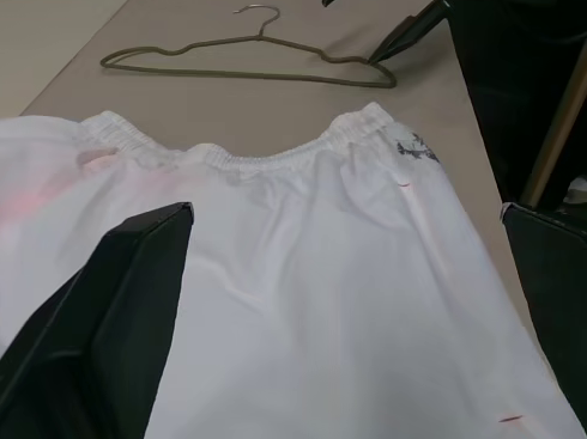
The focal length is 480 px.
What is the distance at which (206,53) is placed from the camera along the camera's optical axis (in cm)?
45.8

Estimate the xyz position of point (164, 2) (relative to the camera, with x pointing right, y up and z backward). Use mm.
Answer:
(-153, 258, -547)

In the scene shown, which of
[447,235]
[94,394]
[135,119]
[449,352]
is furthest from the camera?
[135,119]

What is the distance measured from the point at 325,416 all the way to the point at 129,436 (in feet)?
0.448

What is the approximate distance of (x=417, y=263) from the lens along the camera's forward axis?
0.233 meters

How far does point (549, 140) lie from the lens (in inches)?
32.95

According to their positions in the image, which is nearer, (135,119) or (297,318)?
(297,318)

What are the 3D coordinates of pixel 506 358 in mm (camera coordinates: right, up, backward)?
(99, -65, -220)

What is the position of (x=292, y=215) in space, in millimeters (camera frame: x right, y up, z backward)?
(0, 2, -270)

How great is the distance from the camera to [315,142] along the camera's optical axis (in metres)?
0.316

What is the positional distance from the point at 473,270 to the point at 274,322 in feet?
0.350

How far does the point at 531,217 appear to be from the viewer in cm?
9.2

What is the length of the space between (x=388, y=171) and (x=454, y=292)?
86 millimetres

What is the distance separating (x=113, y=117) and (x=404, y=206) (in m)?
0.218

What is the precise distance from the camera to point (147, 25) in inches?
19.87

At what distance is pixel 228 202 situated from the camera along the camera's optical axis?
10.84 inches

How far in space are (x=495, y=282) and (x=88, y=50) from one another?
1.416 ft

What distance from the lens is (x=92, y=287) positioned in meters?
0.069

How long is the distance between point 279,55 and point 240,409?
0.344 meters

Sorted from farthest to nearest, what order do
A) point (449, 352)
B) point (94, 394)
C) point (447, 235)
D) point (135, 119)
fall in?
point (135, 119), point (447, 235), point (449, 352), point (94, 394)

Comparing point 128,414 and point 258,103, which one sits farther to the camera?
point 258,103

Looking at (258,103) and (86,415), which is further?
(258,103)

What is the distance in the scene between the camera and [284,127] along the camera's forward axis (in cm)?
36.8
